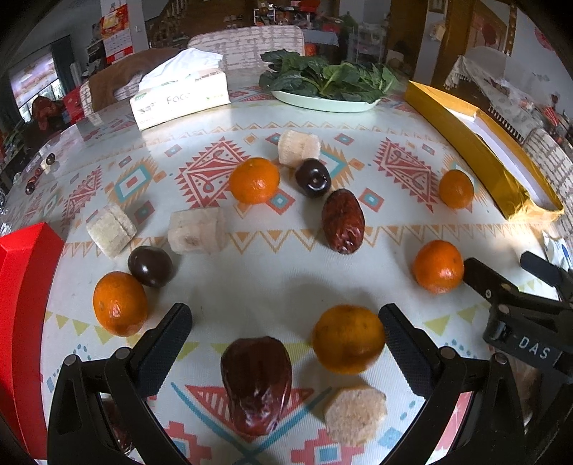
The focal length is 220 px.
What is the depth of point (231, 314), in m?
0.114
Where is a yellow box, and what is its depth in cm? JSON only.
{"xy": [434, 104], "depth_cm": 23.6}
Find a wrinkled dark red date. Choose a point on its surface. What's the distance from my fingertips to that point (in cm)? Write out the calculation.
Where the fingertips would meet: pixel (285, 298), depth ≈ 13.1 cm
Wrinkled dark red date: pixel (343, 217), depth ≈ 12.1 cm
Forward = object depth - fingertip depth = 12.1 - 13.1 = -1.0 cm
Right of the fingertips ≈ 3.3 cm
Down from the fingertips ≈ -4.8 cm
Straight-line distance = sqrt(forward^2 + right^2 + down^2) = sqrt((-1.0)^2 + 3.3^2 + (-4.8)^2) = 5.9 cm
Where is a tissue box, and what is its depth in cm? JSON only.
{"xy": [201, 91], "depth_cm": 23.2}
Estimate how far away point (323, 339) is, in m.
0.085
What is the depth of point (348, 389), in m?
0.083
